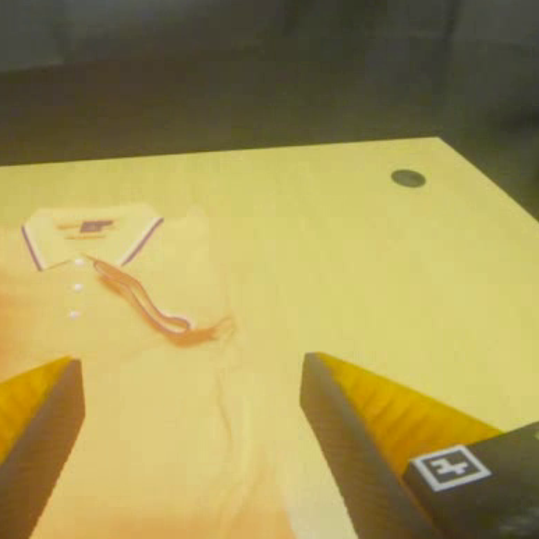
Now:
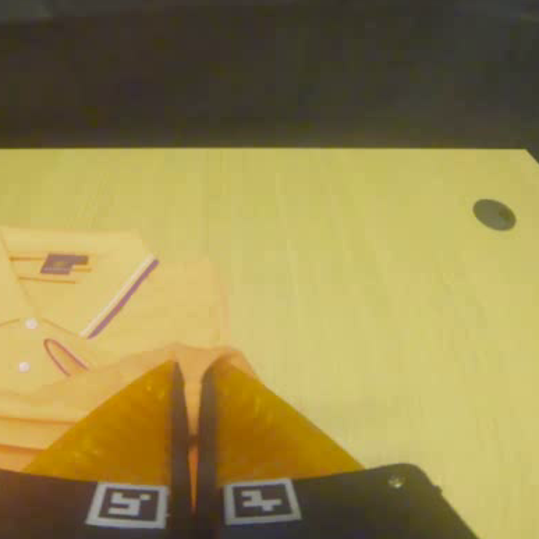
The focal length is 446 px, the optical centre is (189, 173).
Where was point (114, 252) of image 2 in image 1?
[131, 216]
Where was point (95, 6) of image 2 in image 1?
[100, 50]
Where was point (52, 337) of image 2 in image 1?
[96, 267]
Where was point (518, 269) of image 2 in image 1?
[431, 210]
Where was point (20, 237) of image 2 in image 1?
[60, 213]
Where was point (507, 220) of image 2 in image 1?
[417, 181]
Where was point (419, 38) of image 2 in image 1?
[340, 59]
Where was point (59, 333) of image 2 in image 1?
[101, 265]
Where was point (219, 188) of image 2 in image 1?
[200, 176]
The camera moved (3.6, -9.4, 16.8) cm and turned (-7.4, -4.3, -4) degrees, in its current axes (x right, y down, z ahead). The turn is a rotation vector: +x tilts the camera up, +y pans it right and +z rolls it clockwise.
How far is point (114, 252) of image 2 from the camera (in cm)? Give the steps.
Same point in image 1: (131, 216)
Lens distortion: too large to triangulate
Depth ≈ 40.3 cm
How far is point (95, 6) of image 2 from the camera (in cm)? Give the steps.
Same point in image 1: (100, 50)
Lens distortion: too large to triangulate
Depth ≈ 46.6 cm
